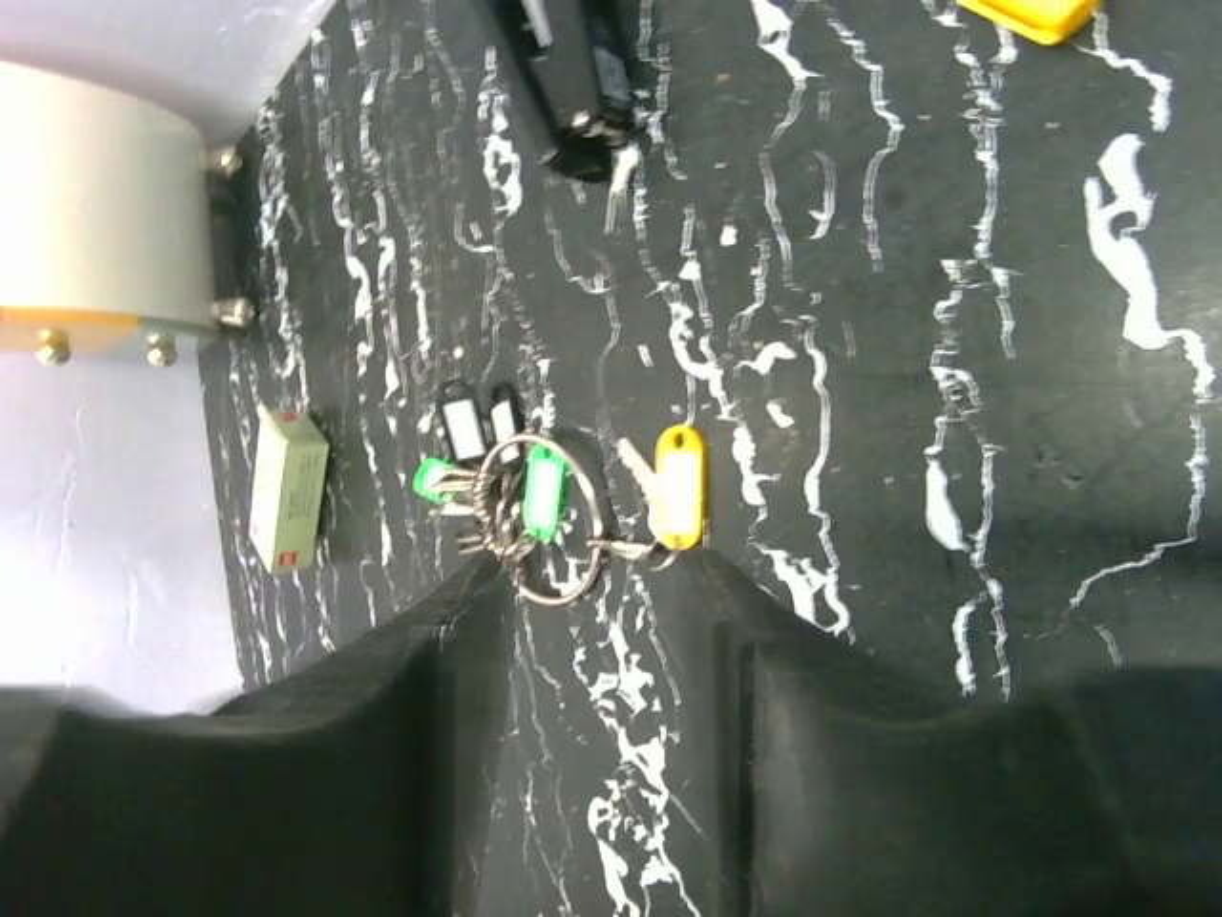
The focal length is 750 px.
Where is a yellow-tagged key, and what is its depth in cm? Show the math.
Location: (680, 447)
Opposite edges: (679, 426), (679, 549)
Apparent size = 549 - 426 = 123 px
Physical size ≈ 4.8 cm
Depth = focal length * physical size / apparent size = 750 * 4.8 / 123 = 29.3 cm
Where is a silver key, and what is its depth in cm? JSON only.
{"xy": [625, 157], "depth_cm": 30.6}
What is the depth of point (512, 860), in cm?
41.2
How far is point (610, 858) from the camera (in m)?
0.350
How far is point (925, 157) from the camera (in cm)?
21.7
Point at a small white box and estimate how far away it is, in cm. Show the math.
Location: (291, 453)
Opposite edges: (282, 572), (294, 412)
Apparent size = sqrt((294 - 282)^2 + (572 - 412)^2) = 160 px
Physical size ≈ 12.2 cm
Depth = focal length * physical size / apparent size = 750 * 12.2 / 160 = 57.2 cm
